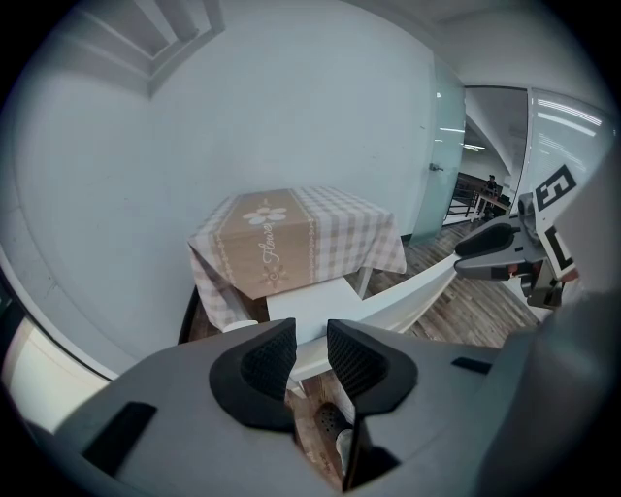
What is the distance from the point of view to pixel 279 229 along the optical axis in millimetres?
471

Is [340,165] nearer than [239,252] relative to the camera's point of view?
No

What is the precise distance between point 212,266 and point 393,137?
1633 mm

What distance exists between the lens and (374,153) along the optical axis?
107.9cm

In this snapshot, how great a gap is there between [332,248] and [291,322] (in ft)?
1.593

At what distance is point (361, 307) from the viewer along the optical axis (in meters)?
0.125

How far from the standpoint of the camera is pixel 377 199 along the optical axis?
1.319 m

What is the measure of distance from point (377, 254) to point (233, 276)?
65.2 centimetres

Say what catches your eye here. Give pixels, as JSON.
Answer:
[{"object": "frosted glass door", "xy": [446, 155]}, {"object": "rail", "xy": [417, 296]}]

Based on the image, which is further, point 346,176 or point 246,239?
point 346,176

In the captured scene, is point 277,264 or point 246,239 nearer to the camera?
point 246,239

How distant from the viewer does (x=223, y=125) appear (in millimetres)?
678

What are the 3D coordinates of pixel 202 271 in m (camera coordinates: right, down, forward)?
(-0.386, 0.087, 0.447)

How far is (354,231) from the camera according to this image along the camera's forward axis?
56.1cm

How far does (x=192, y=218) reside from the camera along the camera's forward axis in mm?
885

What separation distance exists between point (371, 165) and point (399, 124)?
52.1cm

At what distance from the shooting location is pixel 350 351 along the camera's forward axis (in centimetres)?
7.3

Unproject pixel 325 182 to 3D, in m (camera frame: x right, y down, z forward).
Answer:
(0.113, -0.506, 1.081)
